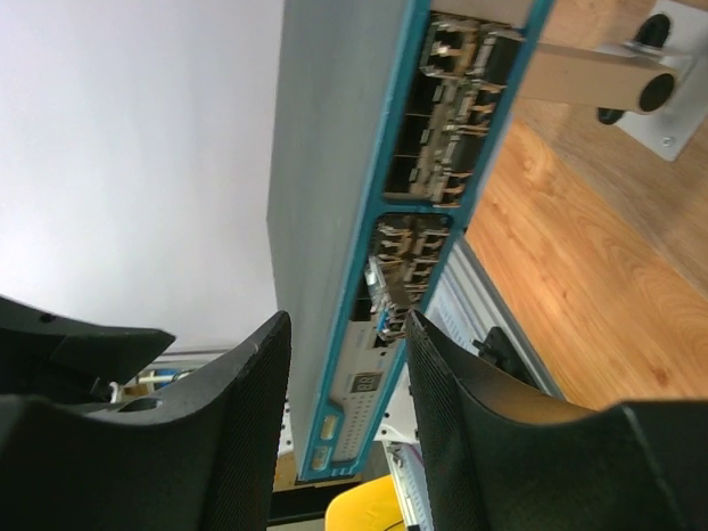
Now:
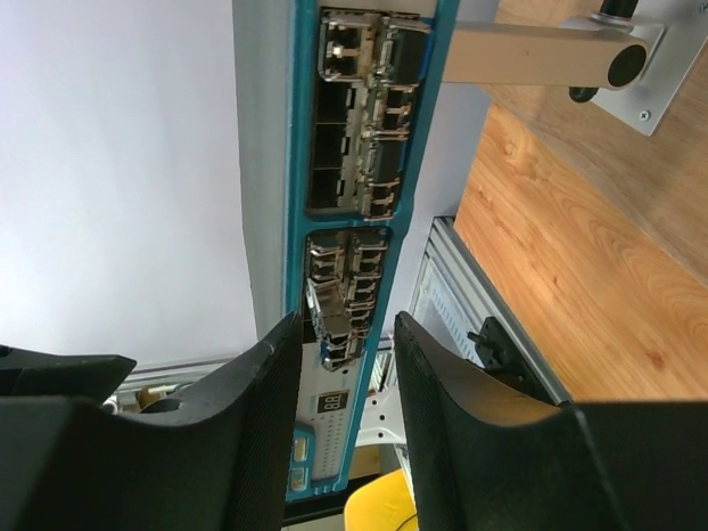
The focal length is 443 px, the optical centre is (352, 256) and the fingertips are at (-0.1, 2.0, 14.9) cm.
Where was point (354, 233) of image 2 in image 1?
[419, 218]
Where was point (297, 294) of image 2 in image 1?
[359, 271]
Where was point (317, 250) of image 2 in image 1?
[388, 230]
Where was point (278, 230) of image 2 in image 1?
[344, 211]
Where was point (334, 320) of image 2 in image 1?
[399, 294]
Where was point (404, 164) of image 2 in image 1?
[477, 158]
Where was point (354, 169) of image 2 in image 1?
[430, 159]
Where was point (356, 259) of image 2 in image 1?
[419, 242]
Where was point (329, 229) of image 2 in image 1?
[398, 213]
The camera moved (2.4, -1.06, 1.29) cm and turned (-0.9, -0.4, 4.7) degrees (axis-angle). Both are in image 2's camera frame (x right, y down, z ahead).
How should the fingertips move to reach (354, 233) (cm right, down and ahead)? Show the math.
Same point in image 1: (419, 218)
Lens distortion: small
Without the rotation = (419, 218) rotated by (0.9, 0.4, -4.7) degrees = (419, 205)
Shift in x = 419 - 354 = 65 px
Pixels from centre = 419 - 352 = 67 px
Depth = (focal length · move right - pixels from centre · move ahead) / shift = (443 · 2.4 - 67 · 1.29) / 65 = (1063.2 - 86.43) / 65 = 976.77 / 65 = 15.0 cm
Right of the camera = (x - centre x) · depth / focal length = (354 - 352) · 15.0 / 443 = 0.1 cm
Down from the camera = (y - centre y) · depth / focal length = (233 - 256) · 15.0 / 443 = -0.8 cm
From the fingertips = (right, down, depth) - fingertips = (0.1, -0.8, 15.0) - (-0.1, 2.0, 14.9) = (0.2, -2.8, 0.1) cm
Between the fingers? no
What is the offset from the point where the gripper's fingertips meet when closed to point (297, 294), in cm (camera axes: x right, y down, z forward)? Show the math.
Same point in image 1: (359, 271)
Lens distortion: small
Without the rotation = (359, 271) rotated by (0.9, 0.4, -4.7) degrees = (363, 263)
Shift in x = 363 - 297 = 66 px
Pixels from centre = 363 - 352 = 11 px
Depth = (focal length · move right - pixels from centre · move ahead) / shift = (443 · 2.4 - 11 · 1.29) / 66 = (1063.2 - 14.19) / 66 = 1049.01 / 66 = 15.9 cm
Right of the camera = (x - centre x) · depth / focal length = (297 - 352) · 15.9 / 443 = -2.0 cm
Down from the camera = (y - centre y) · depth / focal length = (294 - 256) · 15.9 / 443 = 1.4 cm
From the fingertips = (right, down, depth) - fingertips = (-2.0, 1.4, 15.9) - (-0.1, 2.0, 14.9) = (-1.9, -0.6, 1.0) cm
Between the fingers? maybe
